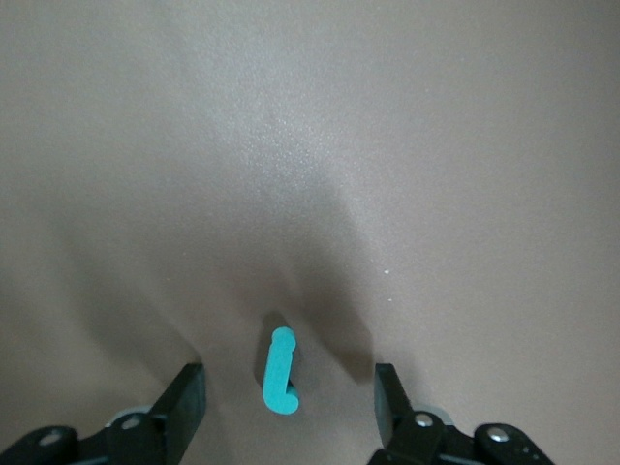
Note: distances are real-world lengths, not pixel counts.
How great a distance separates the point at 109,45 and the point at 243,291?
0.349 ft

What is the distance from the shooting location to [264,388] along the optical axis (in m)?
0.15

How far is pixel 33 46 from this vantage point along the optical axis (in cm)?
13.7

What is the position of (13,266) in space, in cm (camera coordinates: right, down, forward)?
(-11.4, 1.1, 14.1)

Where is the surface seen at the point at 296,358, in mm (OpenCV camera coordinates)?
(-7, 50, 155)

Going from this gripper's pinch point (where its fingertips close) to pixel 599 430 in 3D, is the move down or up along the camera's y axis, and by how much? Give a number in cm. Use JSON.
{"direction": "down", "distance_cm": 2.6}

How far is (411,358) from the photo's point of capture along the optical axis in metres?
0.16

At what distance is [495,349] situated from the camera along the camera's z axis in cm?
16.3

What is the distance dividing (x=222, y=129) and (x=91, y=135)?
49mm

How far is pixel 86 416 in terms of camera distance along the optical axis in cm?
14.8

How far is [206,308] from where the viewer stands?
15.0 cm

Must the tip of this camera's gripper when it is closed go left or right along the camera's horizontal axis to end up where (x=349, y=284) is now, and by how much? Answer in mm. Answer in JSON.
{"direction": "right", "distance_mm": 25}

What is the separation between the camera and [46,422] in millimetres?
147

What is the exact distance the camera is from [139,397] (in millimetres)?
149

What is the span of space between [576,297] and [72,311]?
21.2 centimetres

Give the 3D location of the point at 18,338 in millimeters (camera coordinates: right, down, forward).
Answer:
(-113, 39, 143)

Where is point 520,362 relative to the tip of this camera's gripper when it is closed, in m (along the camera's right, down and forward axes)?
(0.102, -0.007, 0.000)

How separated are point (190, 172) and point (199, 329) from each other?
62mm

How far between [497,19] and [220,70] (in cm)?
11.5

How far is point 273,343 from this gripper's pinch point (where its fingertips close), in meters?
0.03

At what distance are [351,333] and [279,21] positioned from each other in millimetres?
128

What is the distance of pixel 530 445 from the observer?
98 mm
